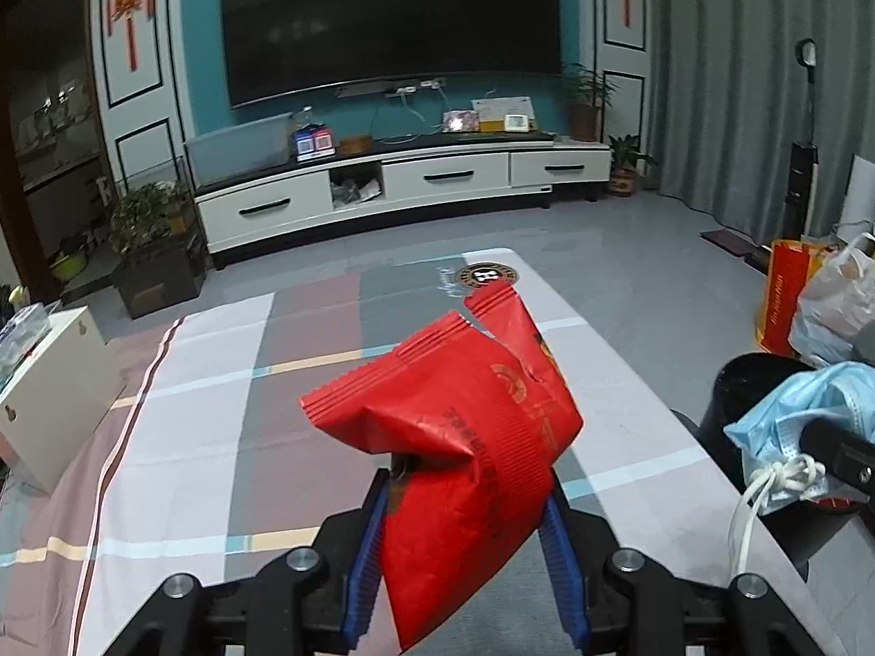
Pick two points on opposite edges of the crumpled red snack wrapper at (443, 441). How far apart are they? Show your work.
Real size: about 6.3 cm
Edges: (393, 349), (508, 560)
Size in the image = sqrt((508 - 393)^2 + (560 - 349)^2) = 240 px
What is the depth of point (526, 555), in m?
0.261
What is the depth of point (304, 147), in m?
1.584
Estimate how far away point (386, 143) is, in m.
1.755
